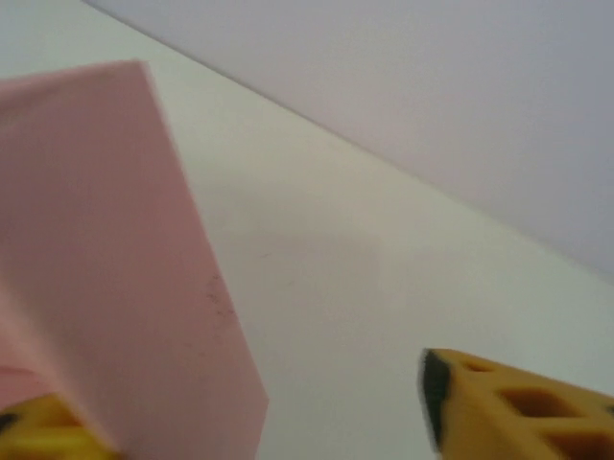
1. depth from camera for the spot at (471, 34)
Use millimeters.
364 mm.
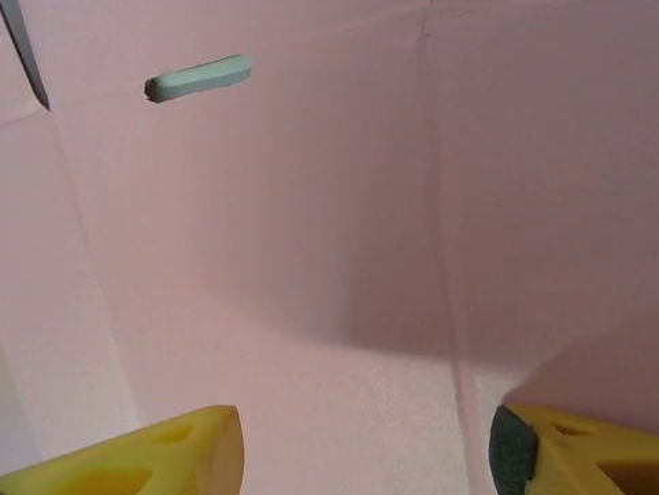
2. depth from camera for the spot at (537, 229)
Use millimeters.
70 mm.
